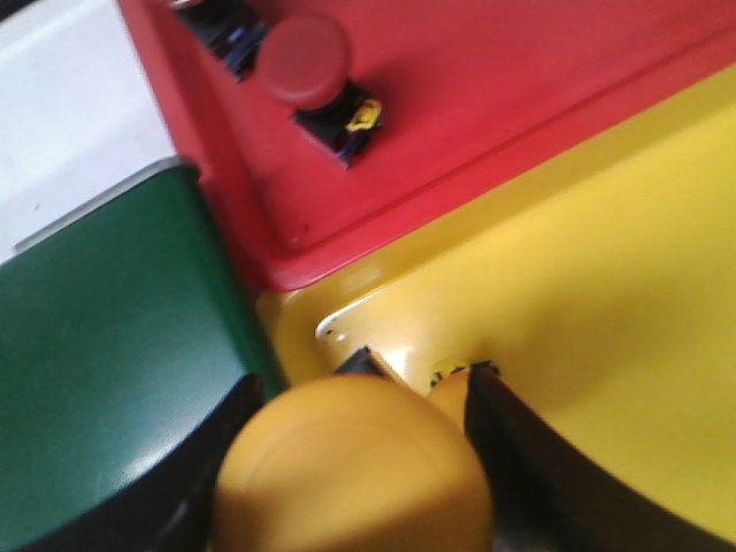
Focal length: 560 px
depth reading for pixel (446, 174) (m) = 0.286
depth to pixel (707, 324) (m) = 0.256
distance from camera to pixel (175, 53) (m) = 0.298
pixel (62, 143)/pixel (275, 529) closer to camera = pixel (275, 529)
